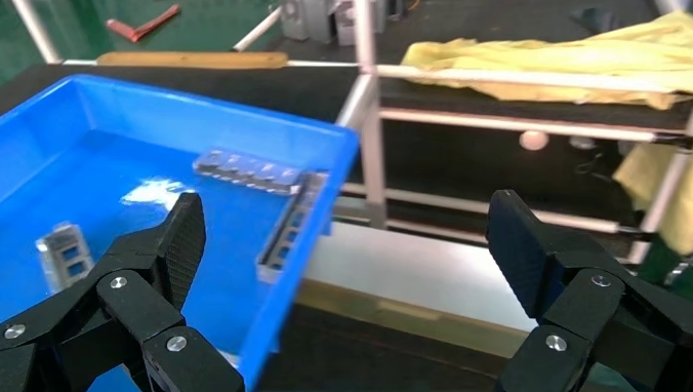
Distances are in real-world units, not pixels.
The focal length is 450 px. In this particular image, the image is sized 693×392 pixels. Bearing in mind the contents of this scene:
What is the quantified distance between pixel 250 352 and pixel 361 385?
11.15 inches

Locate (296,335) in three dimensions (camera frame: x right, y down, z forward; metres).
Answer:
(-0.064, 0.176, 0.567)

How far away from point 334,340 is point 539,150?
3.757ft

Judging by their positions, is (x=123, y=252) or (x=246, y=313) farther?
(x=246, y=313)

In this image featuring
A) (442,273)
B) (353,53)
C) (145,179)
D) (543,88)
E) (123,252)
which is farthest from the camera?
(353,53)

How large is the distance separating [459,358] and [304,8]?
1.111m

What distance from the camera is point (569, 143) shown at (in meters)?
1.487

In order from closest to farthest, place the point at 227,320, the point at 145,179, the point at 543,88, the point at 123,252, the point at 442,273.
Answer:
the point at 123,252, the point at 227,320, the point at 145,179, the point at 442,273, the point at 543,88

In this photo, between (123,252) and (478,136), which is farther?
(478,136)

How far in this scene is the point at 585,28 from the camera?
120.3cm

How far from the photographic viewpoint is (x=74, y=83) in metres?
0.505

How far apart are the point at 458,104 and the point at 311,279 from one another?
59.1 centimetres

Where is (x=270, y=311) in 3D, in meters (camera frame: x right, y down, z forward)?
(-0.052, 0.077, 0.299)

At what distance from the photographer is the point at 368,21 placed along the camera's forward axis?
643mm

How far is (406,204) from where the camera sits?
4.401 feet

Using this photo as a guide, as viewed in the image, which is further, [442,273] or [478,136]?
[478,136]

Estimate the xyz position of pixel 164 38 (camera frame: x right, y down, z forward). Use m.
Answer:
(-1.603, -1.386, 3.783)

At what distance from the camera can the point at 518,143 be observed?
1490 mm

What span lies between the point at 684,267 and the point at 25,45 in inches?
187.21

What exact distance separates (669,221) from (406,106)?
25.30 inches

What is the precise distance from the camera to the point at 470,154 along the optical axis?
1.451 m

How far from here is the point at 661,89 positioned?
88.1 cm

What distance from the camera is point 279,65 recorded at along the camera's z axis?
0.722m
